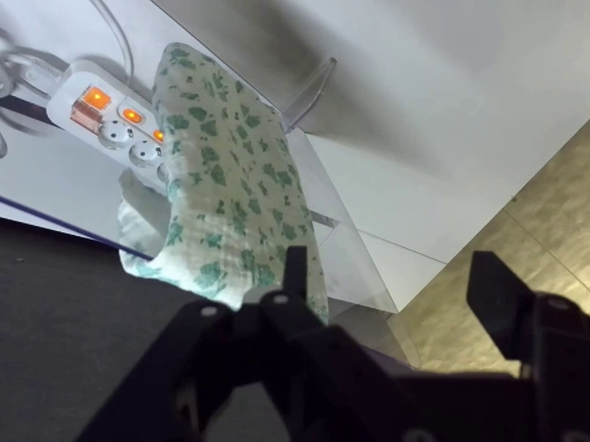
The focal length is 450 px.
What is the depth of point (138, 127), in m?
0.54
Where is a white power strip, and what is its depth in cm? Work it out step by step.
Pixel: (95, 108)
Endpoints: (101, 151), (138, 95)
Apparent size = sqrt((138 - 101)**2 + (151 - 95)**2) = 67 px
Actual size ~ 7.9 cm
Distance from the camera = focal length * actual size / apparent size = 450 * 7.9 / 67 = 53.1 cm
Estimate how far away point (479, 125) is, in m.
0.78
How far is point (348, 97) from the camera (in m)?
0.66
